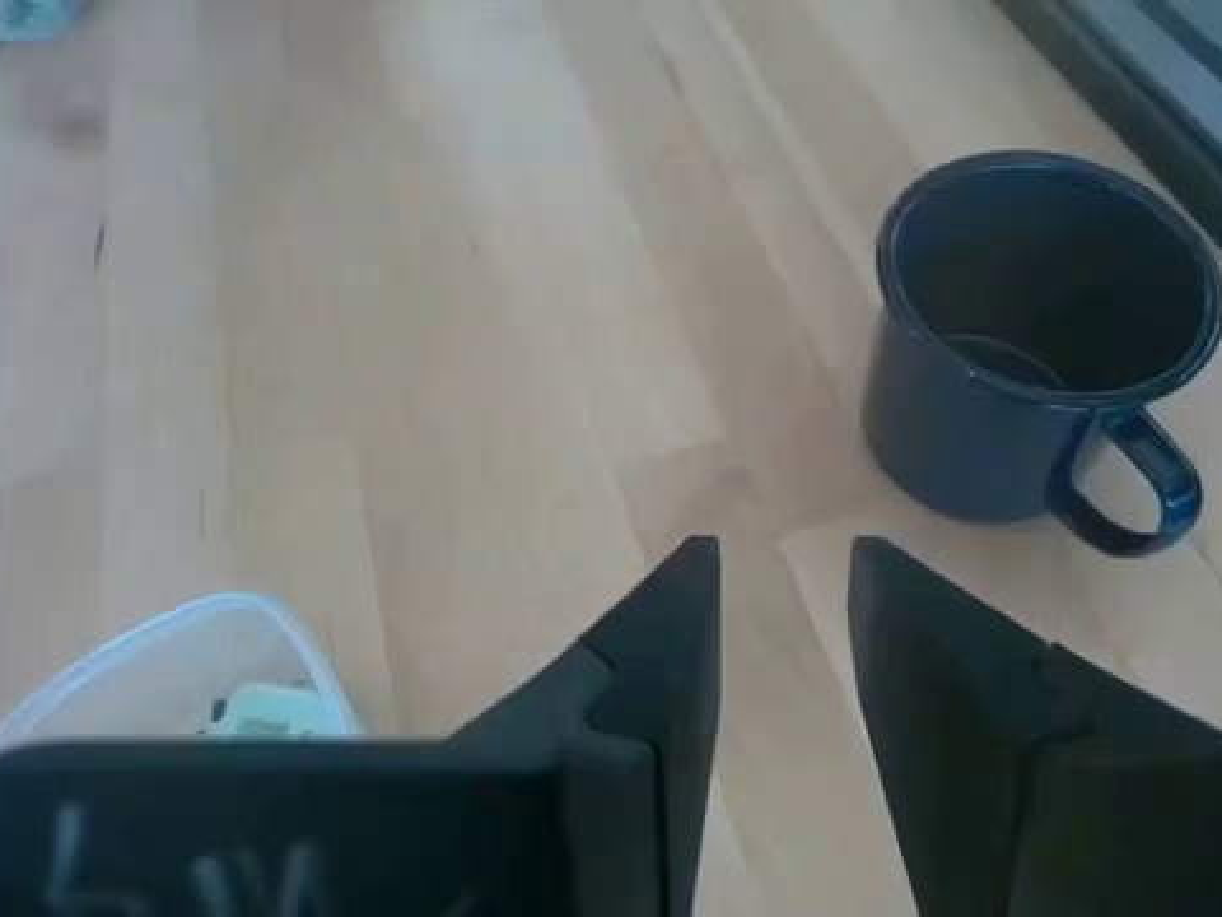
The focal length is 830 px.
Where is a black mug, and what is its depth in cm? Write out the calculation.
Position in the image: (1052, 317)
Opposite edges: (1021, 518), (1066, 159)
Apparent span = sqrt((1066 - 1021)**2 + (518 - 159)**2) = 362 px
Actual span ~ 12.2 cm
Depth = focal length * actual span / apparent span = 830 * 12.2 / 362 = 28.0 cm
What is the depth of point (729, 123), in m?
0.42
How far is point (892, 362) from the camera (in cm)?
27.3
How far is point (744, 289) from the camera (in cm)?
36.2
